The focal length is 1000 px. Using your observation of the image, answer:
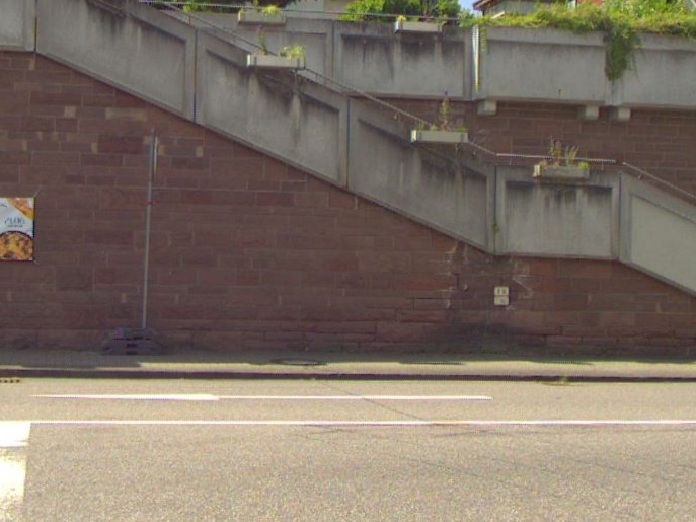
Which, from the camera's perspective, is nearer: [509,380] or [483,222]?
[509,380]

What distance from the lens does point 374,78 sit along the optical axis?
17.8m

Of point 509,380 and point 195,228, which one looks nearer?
point 509,380

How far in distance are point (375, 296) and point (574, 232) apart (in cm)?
321

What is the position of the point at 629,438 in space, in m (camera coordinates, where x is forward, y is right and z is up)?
(8.09, 2.09, -1.29)

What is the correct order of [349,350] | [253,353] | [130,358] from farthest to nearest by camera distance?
[349,350] → [253,353] → [130,358]

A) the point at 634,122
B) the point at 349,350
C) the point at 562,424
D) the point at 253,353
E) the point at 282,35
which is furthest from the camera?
the point at 634,122

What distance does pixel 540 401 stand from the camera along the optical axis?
33.8 ft

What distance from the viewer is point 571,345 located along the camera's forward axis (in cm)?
1600

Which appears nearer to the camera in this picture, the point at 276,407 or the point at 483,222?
the point at 276,407

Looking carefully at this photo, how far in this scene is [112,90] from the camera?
13861mm

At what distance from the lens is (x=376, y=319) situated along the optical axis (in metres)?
15.1

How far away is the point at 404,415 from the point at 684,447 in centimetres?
221

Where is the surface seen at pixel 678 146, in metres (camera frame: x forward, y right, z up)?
(19.70, 5.97, 2.04)

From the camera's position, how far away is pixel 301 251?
48.5 ft

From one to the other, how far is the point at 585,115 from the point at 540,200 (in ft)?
13.1

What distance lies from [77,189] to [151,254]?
139 cm

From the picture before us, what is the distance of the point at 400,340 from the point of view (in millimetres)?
15246

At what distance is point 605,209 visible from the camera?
16.0 m

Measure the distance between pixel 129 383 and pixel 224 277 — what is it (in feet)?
12.5

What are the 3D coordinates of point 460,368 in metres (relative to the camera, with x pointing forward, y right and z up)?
(13.31, 1.40, -1.32)

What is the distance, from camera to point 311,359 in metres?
13.2

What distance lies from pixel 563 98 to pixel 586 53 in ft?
2.73
